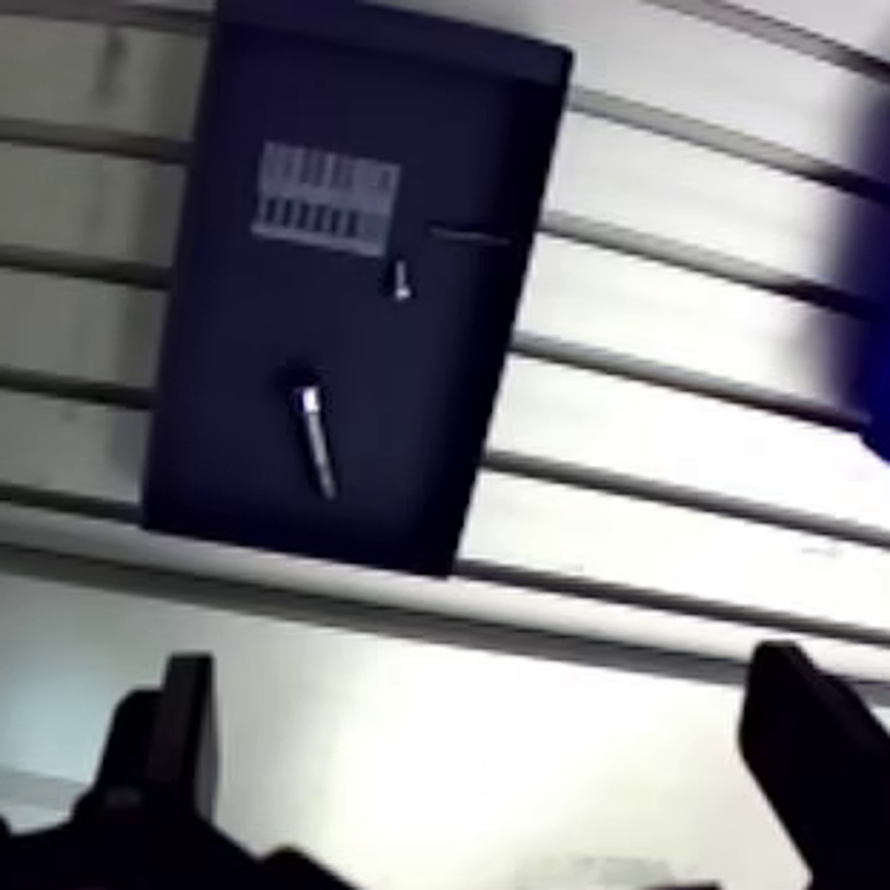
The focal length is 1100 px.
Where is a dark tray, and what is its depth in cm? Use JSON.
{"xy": [230, 373], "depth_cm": 42.3}
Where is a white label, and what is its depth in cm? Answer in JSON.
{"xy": [333, 196], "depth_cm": 39.2}
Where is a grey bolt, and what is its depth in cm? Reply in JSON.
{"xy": [316, 430], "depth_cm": 42.1}
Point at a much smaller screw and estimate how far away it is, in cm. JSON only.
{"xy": [402, 279], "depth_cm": 40.1}
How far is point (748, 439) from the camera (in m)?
0.437
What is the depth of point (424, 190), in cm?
39.1
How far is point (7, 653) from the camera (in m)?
0.468
